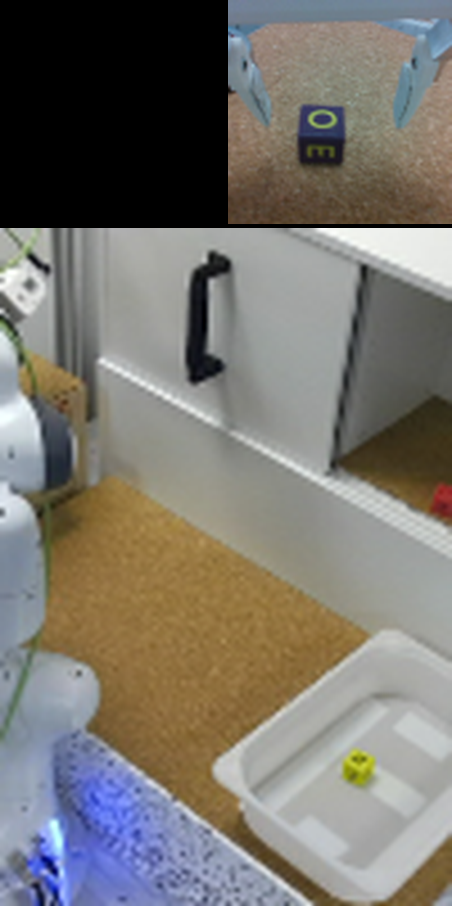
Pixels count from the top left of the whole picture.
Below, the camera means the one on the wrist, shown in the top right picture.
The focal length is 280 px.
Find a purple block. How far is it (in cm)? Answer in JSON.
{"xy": [322, 134], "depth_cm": 21.1}
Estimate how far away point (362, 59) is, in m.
0.34
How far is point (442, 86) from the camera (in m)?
0.32
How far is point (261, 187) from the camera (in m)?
0.21
